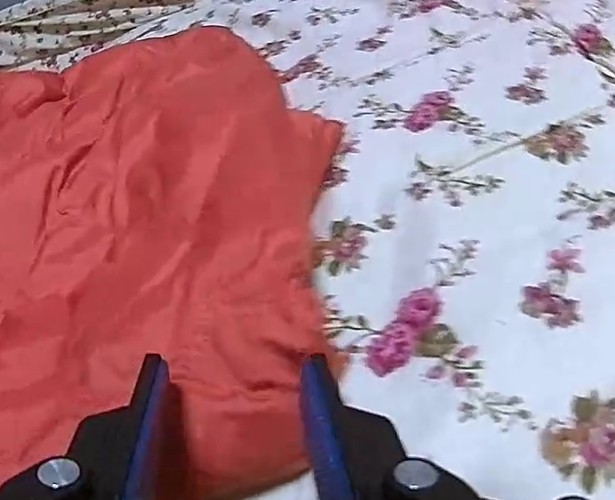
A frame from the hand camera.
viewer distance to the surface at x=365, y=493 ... 8.0 cm
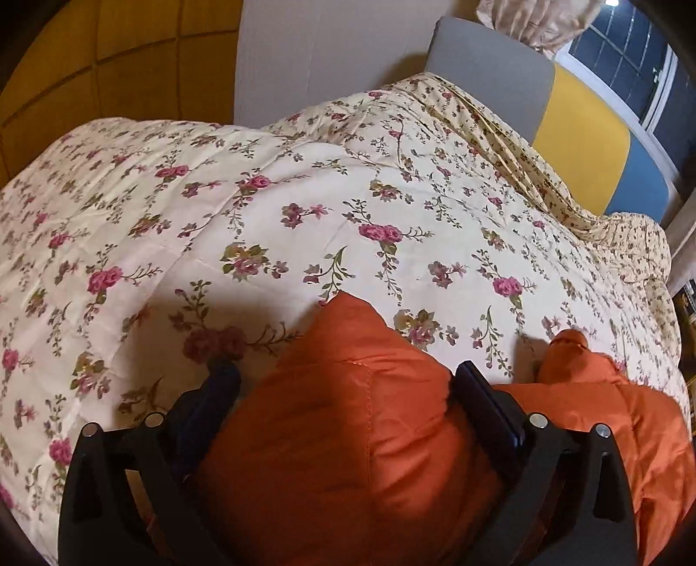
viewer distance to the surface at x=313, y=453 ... 7.3 cm
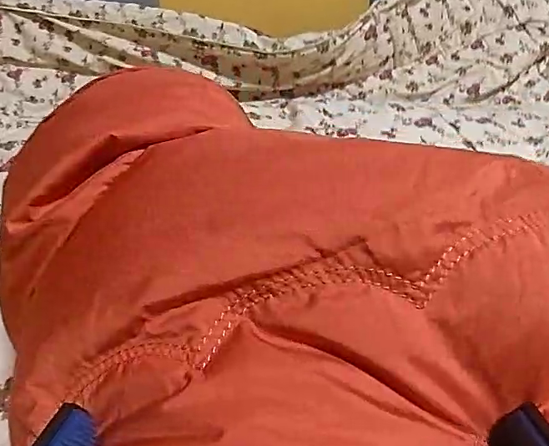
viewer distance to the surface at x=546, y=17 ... 88.5 cm
